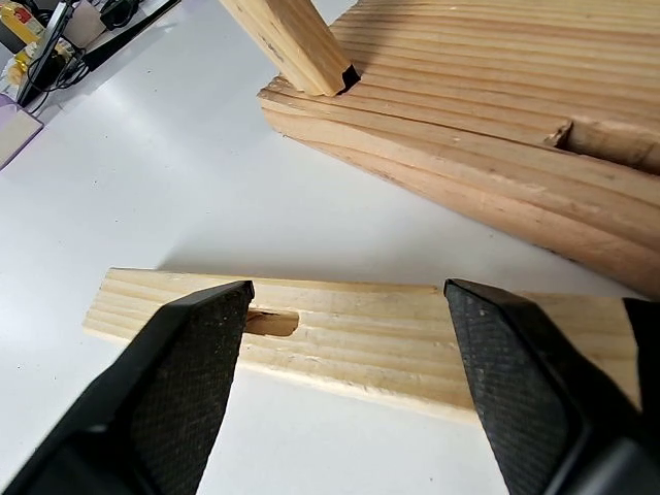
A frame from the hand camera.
| greater camera distance (the point at x=229, y=330, the point at x=558, y=240) | the point at x=558, y=240 |
| greater camera distance (the point at x=566, y=146, the point at x=384, y=100) | the point at x=384, y=100 |
| Distance (the point at x=558, y=240, the point at x=583, y=183) | 21 mm |
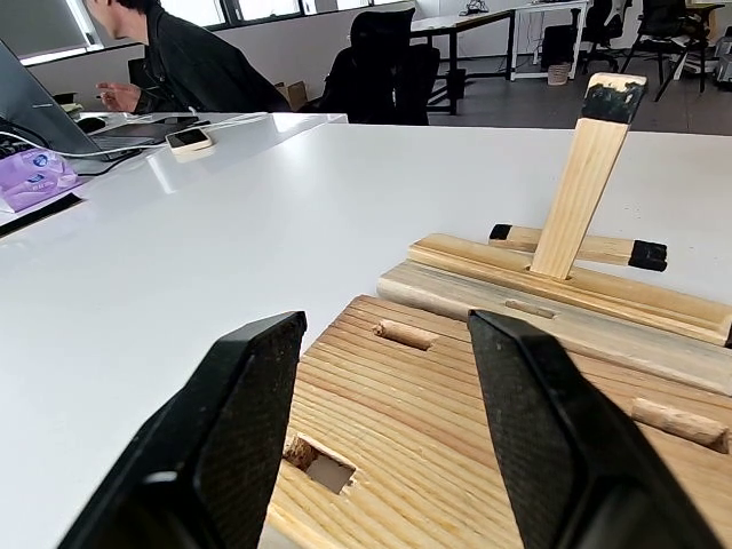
| greater camera distance (the point at x=691, y=440, the point at x=45, y=165) | the point at x=45, y=165 |
| greater camera distance (the point at x=625, y=386, the point at x=450, y=292) | the point at x=450, y=292 |
| Distance (the point at x=450, y=292, the point at x=45, y=165) | 716 mm |
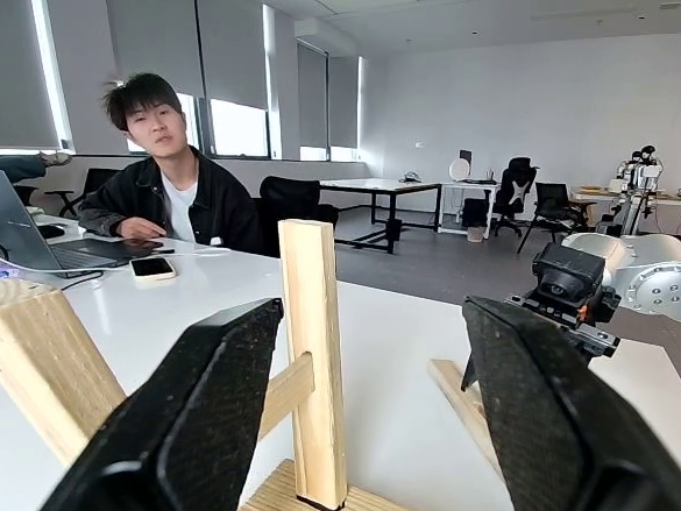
| greater camera distance (the point at x=89, y=419, the point at x=539, y=382) | the point at x=89, y=419 |
| Distance (the point at x=473, y=327, the point at x=194, y=235) | 1130 mm |
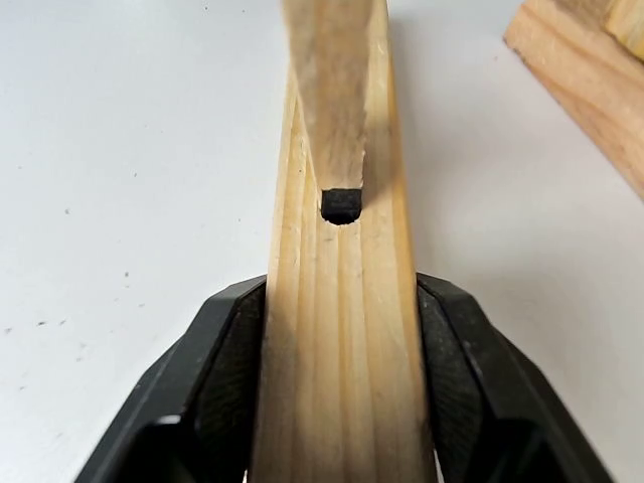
| Distance (the point at x=273, y=280, the point at x=336, y=256) | 19 mm |
